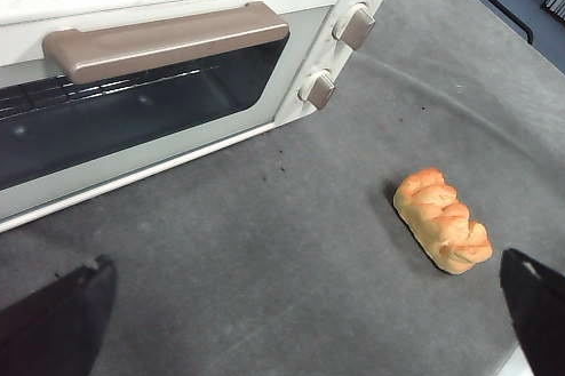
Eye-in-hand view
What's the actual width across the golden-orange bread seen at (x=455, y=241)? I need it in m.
Around 0.057 m, I'd say.
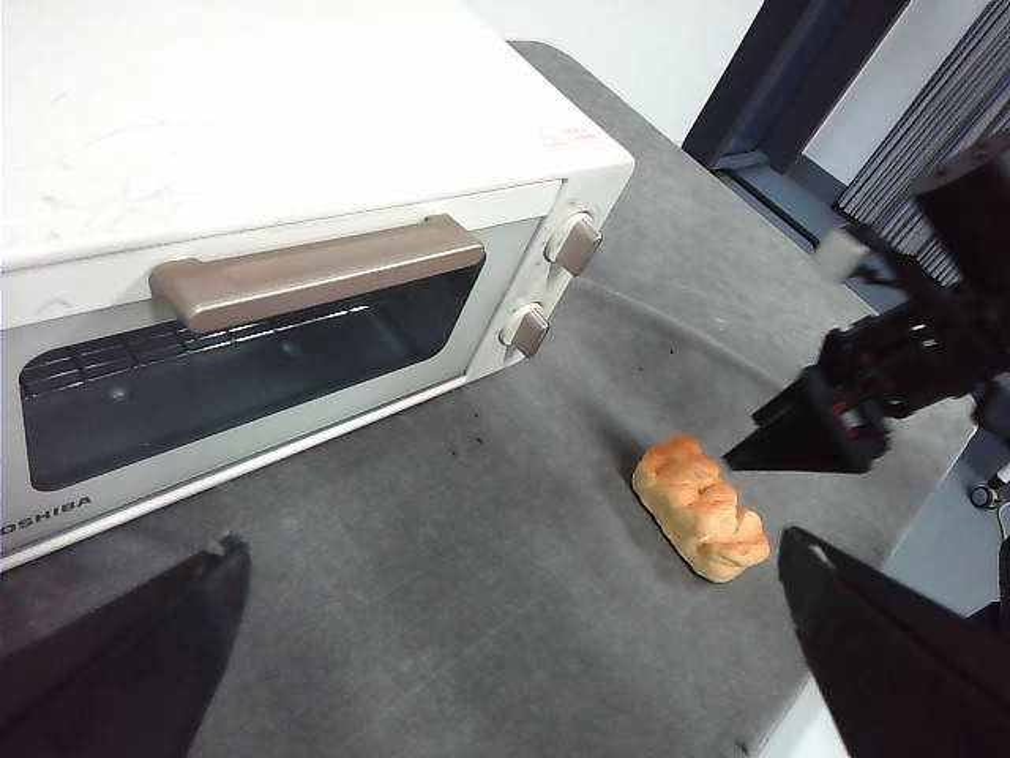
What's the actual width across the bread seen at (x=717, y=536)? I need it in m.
Around 0.056 m, I'd say.
